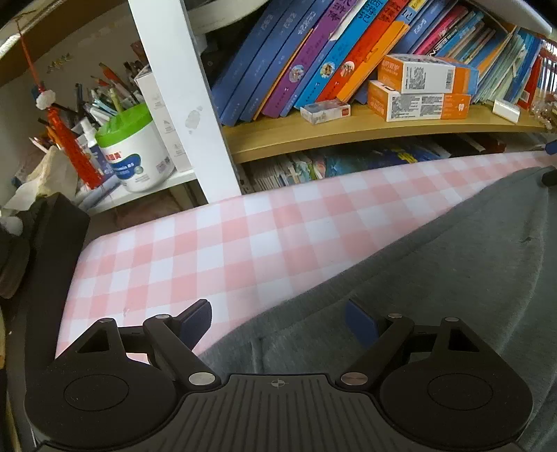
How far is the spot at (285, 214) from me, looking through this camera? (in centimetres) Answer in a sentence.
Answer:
The spot at (285, 214) has a depth from the camera of 24.7 cm.
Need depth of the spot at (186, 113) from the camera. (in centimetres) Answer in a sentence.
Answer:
The depth of the spot at (186, 113) is 19.5 cm.
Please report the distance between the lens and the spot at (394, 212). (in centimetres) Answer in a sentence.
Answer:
The distance between the lens and the spot at (394, 212) is 22.9 cm.
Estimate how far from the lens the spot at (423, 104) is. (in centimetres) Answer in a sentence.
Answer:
The spot at (423, 104) sits 24.7 cm from the camera.
